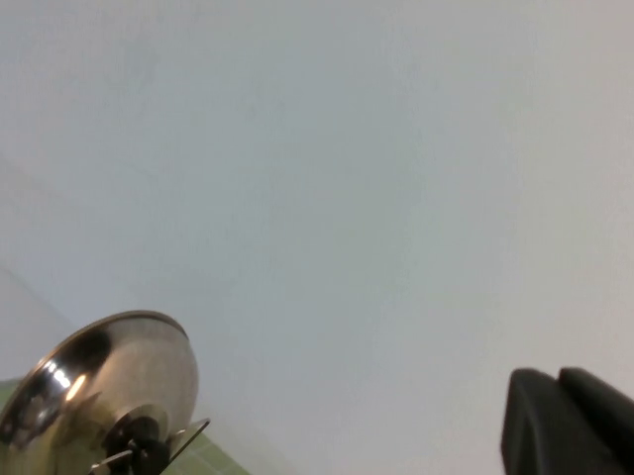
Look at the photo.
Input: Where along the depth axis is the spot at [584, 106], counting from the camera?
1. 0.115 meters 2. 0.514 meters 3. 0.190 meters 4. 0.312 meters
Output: 2
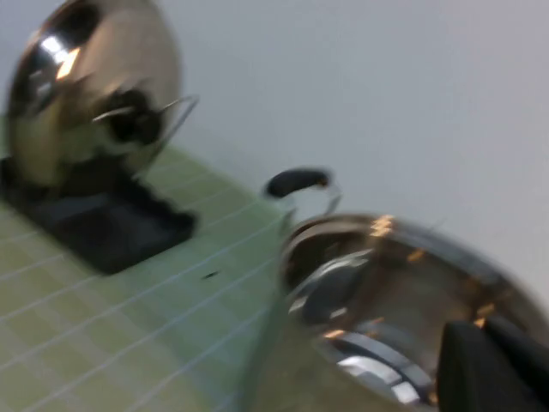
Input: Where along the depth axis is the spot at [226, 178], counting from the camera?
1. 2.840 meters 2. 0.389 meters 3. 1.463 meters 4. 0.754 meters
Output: 4
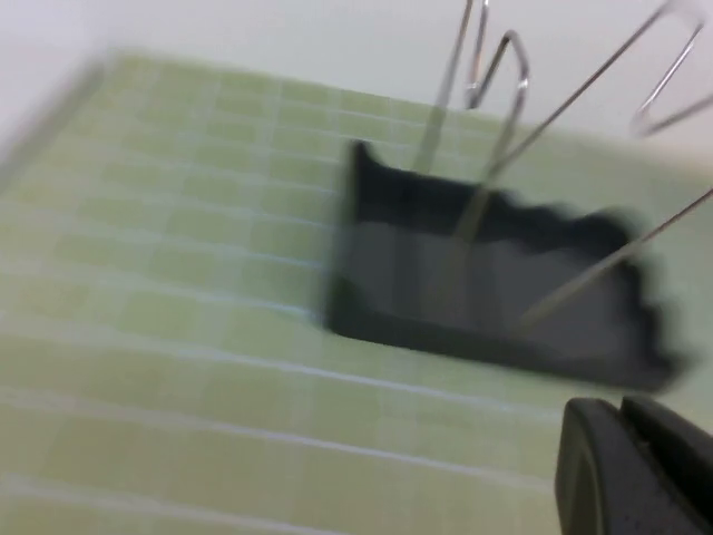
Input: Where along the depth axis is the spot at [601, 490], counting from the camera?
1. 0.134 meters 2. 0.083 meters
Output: 2
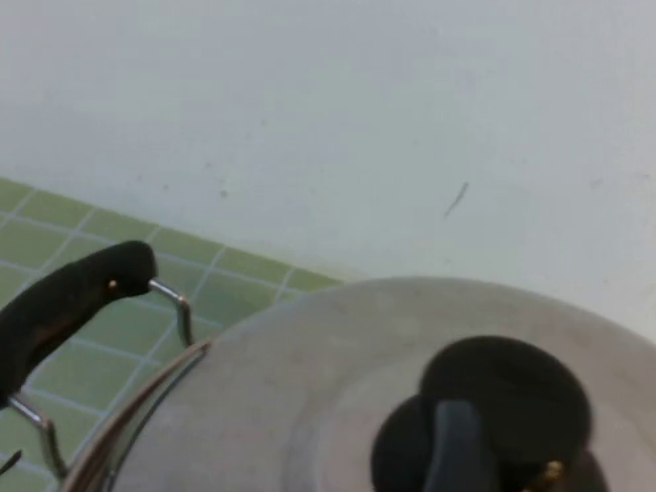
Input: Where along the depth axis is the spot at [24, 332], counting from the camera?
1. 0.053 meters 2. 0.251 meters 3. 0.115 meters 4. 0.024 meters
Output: 2
